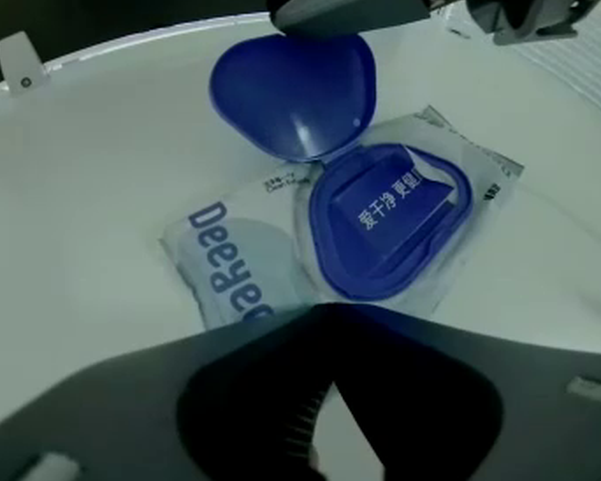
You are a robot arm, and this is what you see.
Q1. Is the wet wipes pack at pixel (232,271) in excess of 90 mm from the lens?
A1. yes

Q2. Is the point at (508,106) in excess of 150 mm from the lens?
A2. yes

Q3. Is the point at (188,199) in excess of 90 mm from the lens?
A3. yes

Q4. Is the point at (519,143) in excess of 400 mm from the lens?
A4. no

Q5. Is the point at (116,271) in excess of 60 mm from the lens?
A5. yes

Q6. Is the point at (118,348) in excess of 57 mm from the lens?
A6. yes

